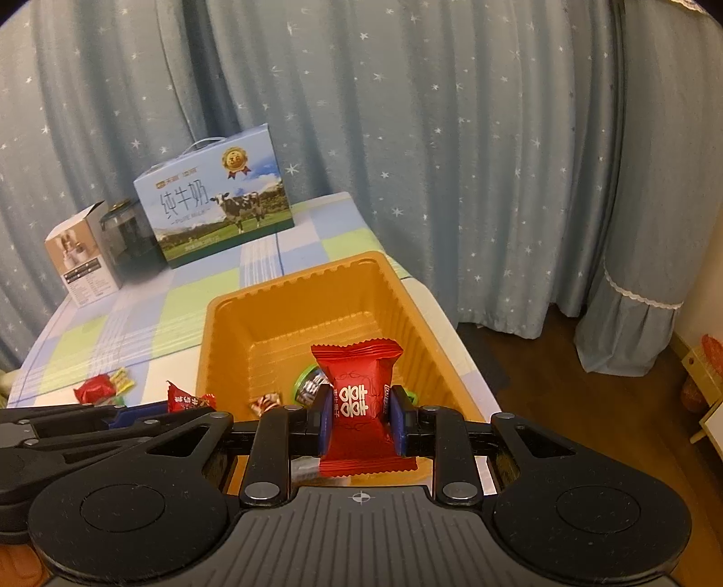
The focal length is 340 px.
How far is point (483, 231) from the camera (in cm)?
107.8
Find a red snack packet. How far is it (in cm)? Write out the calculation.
Pixel: (357, 370)
Edges: (357, 343), (368, 473)
Apparent size = √((368 - 357)² + (473 - 343)²) = 130 px
Physical size ≈ 5.5 cm
Distance = focal length × physical size / apparent size = 340 × 5.5 / 130 = 14.4 cm
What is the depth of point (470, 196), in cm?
98.9
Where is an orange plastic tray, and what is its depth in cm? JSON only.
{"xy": [260, 333], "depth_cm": 39.9}
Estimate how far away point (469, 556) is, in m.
0.040
